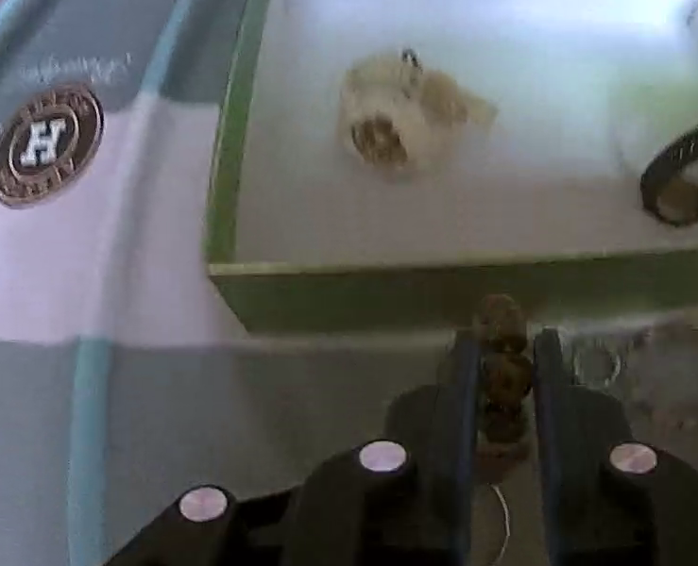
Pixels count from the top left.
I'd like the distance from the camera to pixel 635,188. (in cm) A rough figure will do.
26 centimetres

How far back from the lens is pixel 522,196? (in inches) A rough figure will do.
10 inches

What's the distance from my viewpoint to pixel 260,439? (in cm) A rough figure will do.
23 centimetres

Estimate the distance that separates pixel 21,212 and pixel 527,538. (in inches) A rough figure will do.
11 inches

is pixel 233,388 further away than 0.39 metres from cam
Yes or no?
no

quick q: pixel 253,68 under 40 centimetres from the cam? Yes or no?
yes

